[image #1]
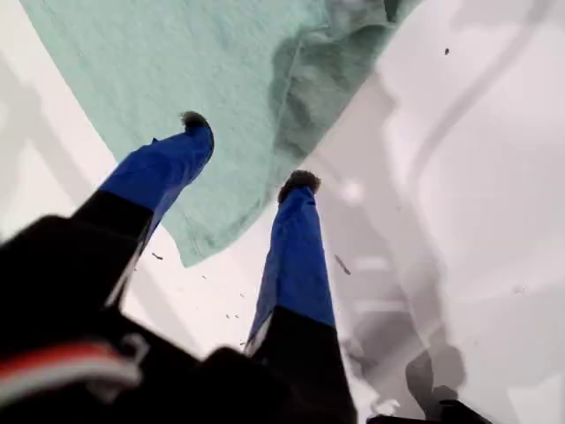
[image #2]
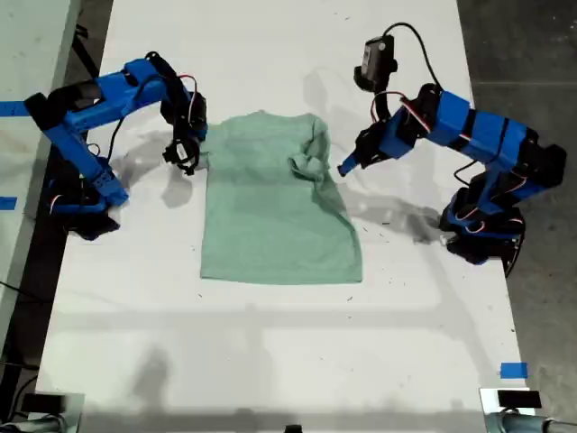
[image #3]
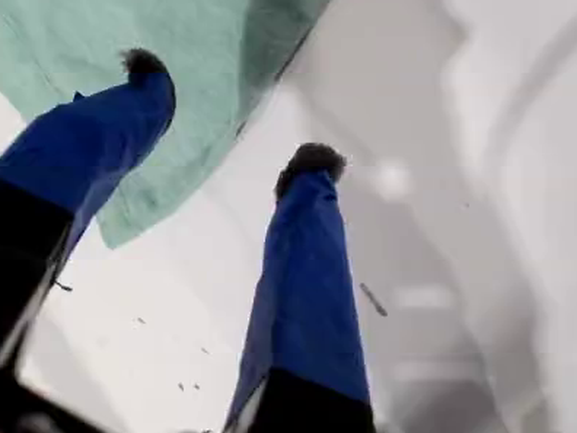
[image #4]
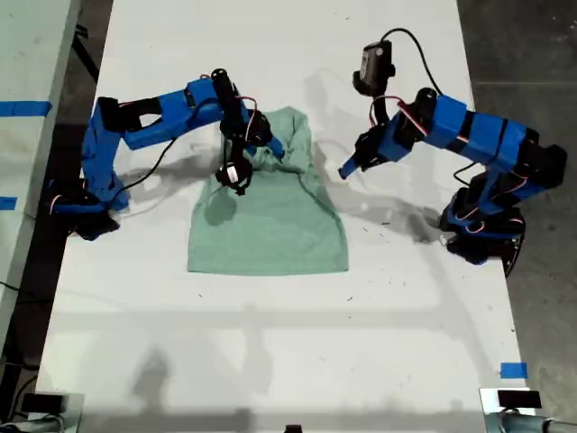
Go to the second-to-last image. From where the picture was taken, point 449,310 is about 28cm away.
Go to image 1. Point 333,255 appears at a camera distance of 30cm.
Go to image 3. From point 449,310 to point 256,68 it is 12cm.
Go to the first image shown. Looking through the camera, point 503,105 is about 22cm away.
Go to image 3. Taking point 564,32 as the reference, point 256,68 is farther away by 5cm.
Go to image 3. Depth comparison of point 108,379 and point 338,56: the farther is point 108,379.
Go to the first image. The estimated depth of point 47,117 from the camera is 35cm.
